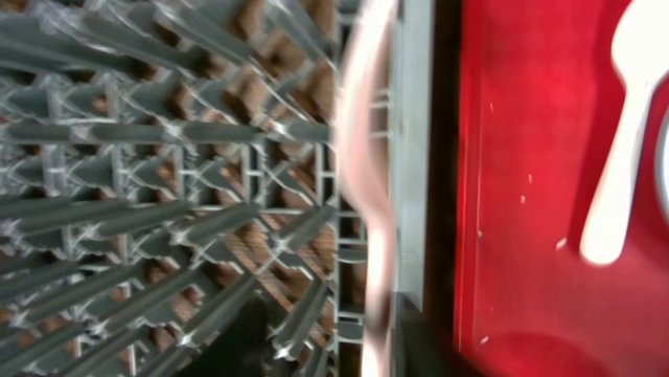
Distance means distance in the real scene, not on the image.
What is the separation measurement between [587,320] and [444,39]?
20.3 cm

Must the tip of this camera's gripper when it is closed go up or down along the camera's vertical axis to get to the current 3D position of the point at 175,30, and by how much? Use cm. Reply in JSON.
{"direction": "up", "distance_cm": 11.0}

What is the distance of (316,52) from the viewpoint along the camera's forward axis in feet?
0.660

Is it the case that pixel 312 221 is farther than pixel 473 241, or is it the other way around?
pixel 473 241

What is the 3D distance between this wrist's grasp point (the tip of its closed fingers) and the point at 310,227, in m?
0.098

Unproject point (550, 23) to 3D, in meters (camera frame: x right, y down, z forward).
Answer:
(0.128, -0.099, 0.200)

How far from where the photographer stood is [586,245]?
209 mm

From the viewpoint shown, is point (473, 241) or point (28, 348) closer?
point (473, 241)

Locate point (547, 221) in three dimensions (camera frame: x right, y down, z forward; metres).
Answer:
(0.135, 0.020, 0.214)

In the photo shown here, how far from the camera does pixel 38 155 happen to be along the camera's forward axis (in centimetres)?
25.7

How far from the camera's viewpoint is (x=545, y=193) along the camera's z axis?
0.697 ft

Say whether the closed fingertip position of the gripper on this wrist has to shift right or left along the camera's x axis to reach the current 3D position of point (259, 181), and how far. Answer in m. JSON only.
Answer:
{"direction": "left", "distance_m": 0.051}

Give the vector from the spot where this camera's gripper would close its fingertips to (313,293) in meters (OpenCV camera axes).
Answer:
(-0.013, 0.033, 0.123)

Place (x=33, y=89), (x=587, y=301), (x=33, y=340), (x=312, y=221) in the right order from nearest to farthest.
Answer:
1. (x=312, y=221)
2. (x=587, y=301)
3. (x=33, y=89)
4. (x=33, y=340)

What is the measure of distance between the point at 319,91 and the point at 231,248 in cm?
12.9

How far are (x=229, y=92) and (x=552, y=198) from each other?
22.2 cm

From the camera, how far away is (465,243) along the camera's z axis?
221mm

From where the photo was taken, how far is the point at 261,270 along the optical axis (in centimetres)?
24.8

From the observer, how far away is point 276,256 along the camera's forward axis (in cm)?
22.3

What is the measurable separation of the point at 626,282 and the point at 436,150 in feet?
0.475

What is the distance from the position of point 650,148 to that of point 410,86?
169mm

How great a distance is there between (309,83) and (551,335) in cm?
23.1

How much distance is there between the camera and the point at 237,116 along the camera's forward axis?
231 millimetres

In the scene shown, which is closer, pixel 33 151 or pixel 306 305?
pixel 306 305

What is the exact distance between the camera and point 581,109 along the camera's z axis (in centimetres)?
20.3

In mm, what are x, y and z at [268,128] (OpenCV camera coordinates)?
(-45, -41, 229)

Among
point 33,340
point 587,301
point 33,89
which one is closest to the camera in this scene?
point 587,301
